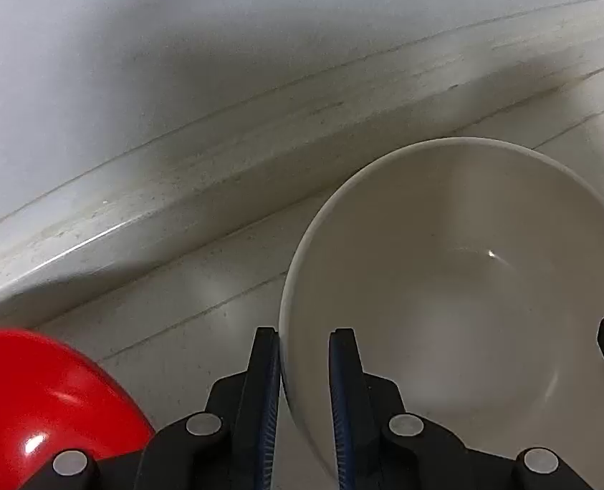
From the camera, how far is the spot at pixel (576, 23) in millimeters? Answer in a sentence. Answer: Seen from the camera, the spot at pixel (576, 23) lies at a depth of 195 mm.
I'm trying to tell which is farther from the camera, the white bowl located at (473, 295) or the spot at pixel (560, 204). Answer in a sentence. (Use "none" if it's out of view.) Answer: From the camera's viewpoint, the farther of the white bowl located at (473, 295) and the spot at pixel (560, 204) is the white bowl located at (473, 295).
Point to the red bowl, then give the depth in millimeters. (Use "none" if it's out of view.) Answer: (15, 424), 135 mm
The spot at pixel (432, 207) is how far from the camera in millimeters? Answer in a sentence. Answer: The spot at pixel (432, 207) sits 158 mm from the camera.
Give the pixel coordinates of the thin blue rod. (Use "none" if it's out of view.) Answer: none
